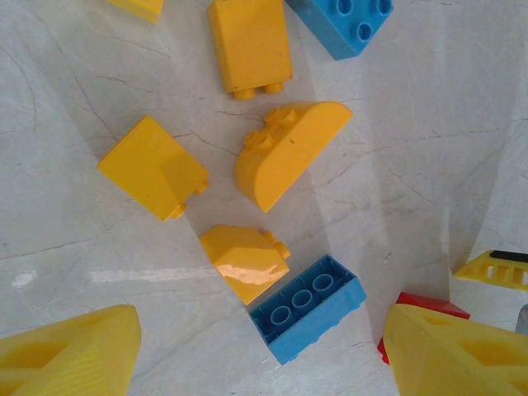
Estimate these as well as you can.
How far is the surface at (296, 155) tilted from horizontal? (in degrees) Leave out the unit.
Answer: 0
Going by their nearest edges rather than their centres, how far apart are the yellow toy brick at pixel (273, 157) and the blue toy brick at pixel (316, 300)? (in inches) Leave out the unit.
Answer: 2.7
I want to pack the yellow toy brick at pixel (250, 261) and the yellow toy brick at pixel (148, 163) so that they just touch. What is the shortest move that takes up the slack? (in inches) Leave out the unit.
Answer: 0.7
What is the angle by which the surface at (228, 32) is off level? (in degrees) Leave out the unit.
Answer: 3
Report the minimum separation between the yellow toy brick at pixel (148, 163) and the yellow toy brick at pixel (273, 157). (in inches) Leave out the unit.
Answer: 0.6
